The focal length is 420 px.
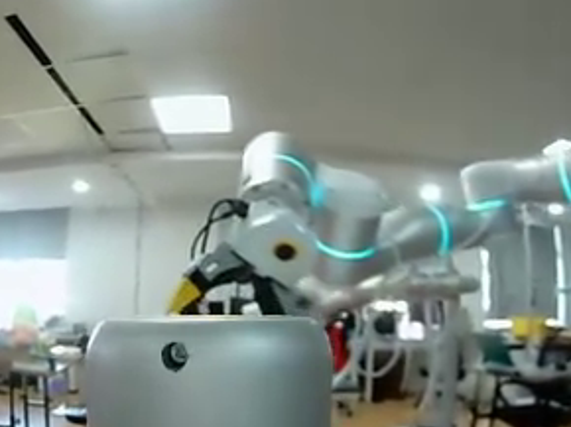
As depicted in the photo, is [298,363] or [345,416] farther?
[345,416]

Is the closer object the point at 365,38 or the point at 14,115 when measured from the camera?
the point at 365,38

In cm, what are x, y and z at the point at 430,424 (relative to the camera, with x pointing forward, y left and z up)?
(203.8, -86.1, -112.9)

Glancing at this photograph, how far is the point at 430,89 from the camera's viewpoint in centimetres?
294.4

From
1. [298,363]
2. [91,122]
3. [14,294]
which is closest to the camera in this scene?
[298,363]

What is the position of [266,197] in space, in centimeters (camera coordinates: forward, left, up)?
(49.3, 2.2, 1.9)

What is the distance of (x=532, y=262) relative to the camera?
4.435m

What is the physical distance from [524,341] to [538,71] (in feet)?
9.902

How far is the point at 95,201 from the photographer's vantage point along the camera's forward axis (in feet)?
16.133

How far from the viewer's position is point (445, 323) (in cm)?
212.1

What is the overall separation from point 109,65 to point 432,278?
2354 millimetres

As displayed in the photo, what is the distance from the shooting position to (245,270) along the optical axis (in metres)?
0.445

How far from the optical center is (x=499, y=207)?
27.24 inches

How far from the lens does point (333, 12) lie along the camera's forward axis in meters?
2.204

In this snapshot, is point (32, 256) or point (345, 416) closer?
point (345, 416)

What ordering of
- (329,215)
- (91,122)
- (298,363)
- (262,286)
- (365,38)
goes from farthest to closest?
(91,122)
(365,38)
(329,215)
(262,286)
(298,363)

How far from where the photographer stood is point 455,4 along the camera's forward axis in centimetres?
202.8

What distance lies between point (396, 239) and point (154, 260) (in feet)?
15.531

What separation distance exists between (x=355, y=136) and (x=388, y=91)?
839mm

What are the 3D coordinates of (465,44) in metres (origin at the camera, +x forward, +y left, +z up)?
(2.365, -1.176, 1.123)

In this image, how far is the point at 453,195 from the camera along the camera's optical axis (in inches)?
185.37

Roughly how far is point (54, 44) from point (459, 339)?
9.622 feet

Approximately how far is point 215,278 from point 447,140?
3.804 metres
